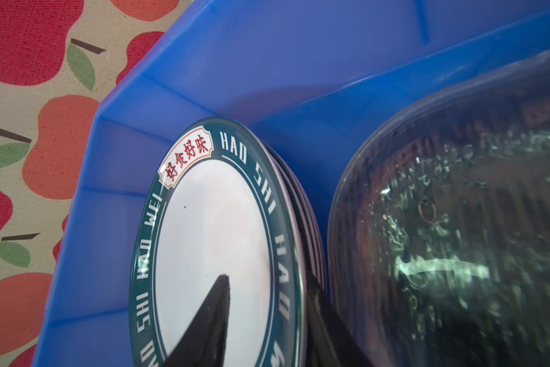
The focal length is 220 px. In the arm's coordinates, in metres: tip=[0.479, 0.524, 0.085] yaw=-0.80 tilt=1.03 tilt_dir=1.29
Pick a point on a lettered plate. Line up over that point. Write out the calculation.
Lettered plate: pixel (219, 224)
Where the gripper would land: (271, 284)
Error right in the image ≈ -0.057 m
Error up in the image ≈ 0.029 m
Image right, in the arm's axes = (cos(yaw), sin(yaw)) = (cos(-0.80), sin(-0.80)) = (0.697, -0.717)
Image up, in the arm's axes = (-sin(yaw), cos(yaw)) = (0.717, 0.697)
Move = error right × image right + error up × image up = -0.057 × (0.697, -0.717) + 0.029 × (0.717, 0.697) = (-0.019, 0.061) m
New position = tip + move = (0.479, 0.524) + (-0.019, 0.061) = (0.460, 0.585) m
Length of the move = √((-0.019)² + 0.061²) = 0.064 m
Already lined up (within 0.02 m)? 0.064 ≥ 0.02, so no
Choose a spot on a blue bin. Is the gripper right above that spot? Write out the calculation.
Blue bin: pixel (352, 40)
Where the gripper would land: (271, 284)
Error right in the image ≈ 0.049 m
Error up in the image ≈ 0.106 m
Image right, in the arm's axes = (cos(yaw), sin(yaw)) = (cos(-0.80), sin(-0.80)) = (0.697, -0.717)
Image up, in the arm's axes = (-sin(yaw), cos(yaw)) = (0.717, 0.697)
Move = error right × image right + error up × image up = 0.049 × (0.697, -0.717) + 0.106 × (0.717, 0.697) = (0.110, 0.039) m
New position = tip + move = (0.479, 0.524) + (0.110, 0.039) = (0.589, 0.563) m
Length of the move = √(0.110² + 0.039²) = 0.117 m
Lined up (within 0.02 m)? 0.117 ≥ 0.02, so no
